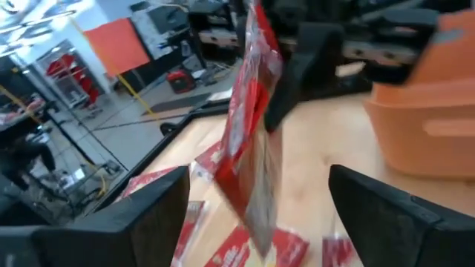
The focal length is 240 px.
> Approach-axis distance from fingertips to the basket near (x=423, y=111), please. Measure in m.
0.140
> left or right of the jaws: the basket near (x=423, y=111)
right
